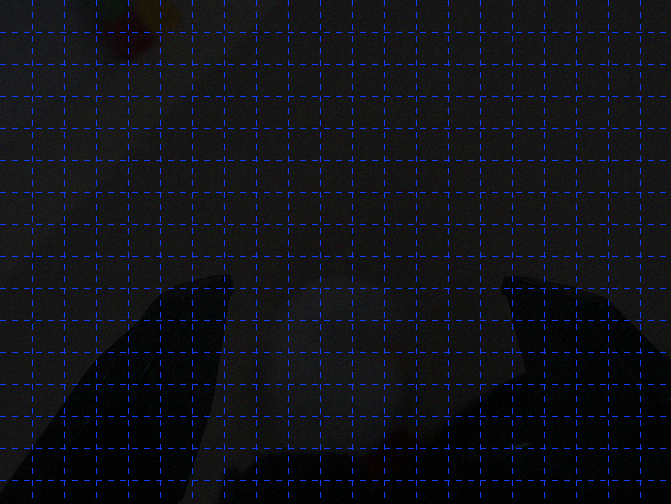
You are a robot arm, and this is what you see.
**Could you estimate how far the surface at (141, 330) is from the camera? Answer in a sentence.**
The range from the camera to the surface at (141, 330) is 68 millimetres.

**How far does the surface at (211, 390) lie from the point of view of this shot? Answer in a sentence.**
The surface at (211, 390) is at a depth of 85 millimetres.

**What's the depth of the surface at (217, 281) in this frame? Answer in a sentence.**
The photo places the surface at (217, 281) at a depth of 97 millimetres.

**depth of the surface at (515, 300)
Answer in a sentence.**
The range from the camera to the surface at (515, 300) is 101 millimetres.

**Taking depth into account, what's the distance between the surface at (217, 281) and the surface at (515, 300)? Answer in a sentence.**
The segment joining the surface at (217, 281) and the surface at (515, 300) has a length of 72 millimetres.

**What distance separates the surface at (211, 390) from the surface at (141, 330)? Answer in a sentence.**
Going straight from the surface at (211, 390) to the surface at (141, 330) covers 23 millimetres.

